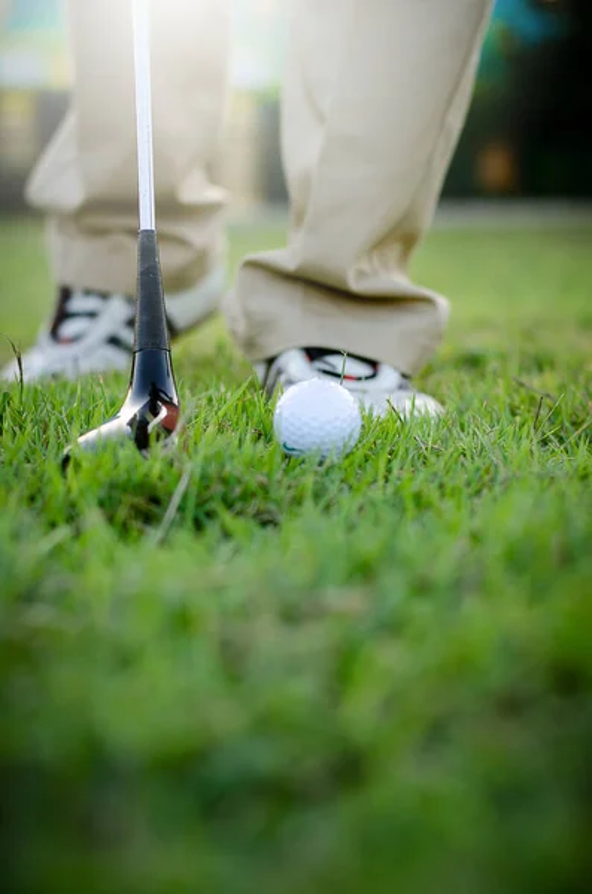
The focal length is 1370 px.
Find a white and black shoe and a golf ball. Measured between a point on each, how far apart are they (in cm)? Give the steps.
White and black shoe: pixel (352, 377), depth ≈ 83.1 cm
Golf ball: pixel (318, 419), depth ≈ 67.7 cm
Difference in the image plane ≈ 3.7 cm
Depth difference = 83.1 − 67.7 = 15.4 cm
Distance = √(difference in the image plane² + depth difference²) = √(3.7² + 15.4²) = 15.8 cm
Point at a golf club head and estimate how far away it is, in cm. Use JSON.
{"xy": [139, 409], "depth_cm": 66.0}
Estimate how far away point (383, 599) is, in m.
0.54
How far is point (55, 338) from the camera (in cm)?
96.0
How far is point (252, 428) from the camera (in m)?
0.71
